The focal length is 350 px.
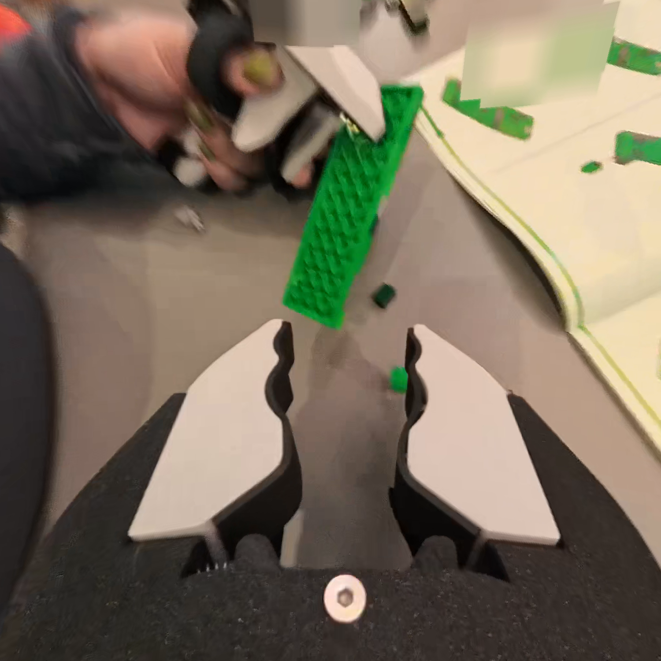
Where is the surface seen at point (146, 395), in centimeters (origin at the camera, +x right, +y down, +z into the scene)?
(-10.4, 3.8, 20.6)

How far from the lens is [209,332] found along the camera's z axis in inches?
8.29

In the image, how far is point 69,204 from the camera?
0.28m

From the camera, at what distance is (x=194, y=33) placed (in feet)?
0.52

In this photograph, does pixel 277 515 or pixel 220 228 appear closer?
pixel 277 515

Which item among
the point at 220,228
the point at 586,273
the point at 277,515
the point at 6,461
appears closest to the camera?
the point at 277,515

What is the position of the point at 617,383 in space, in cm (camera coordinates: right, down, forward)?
(12.2, 2.3, 14.4)

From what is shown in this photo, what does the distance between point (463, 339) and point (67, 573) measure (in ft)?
0.53

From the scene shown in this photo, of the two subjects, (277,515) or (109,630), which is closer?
(109,630)

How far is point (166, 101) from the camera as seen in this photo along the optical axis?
0.20 meters

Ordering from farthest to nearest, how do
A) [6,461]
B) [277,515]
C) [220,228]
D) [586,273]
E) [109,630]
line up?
[220,228] > [6,461] > [586,273] > [277,515] > [109,630]

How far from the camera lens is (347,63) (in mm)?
138

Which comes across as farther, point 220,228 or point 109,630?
point 220,228

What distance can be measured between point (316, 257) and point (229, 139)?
0.09 metres

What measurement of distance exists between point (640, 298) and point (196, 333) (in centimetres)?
22.6

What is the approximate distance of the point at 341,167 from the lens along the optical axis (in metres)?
0.15

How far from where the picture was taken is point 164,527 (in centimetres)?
6.1

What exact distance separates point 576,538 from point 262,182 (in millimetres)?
242

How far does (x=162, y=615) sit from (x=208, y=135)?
20.5cm

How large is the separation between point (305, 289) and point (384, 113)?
76mm

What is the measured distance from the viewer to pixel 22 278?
0.799 ft

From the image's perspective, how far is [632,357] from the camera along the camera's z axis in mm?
146

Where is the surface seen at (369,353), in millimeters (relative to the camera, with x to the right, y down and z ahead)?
(20, 12, 181)
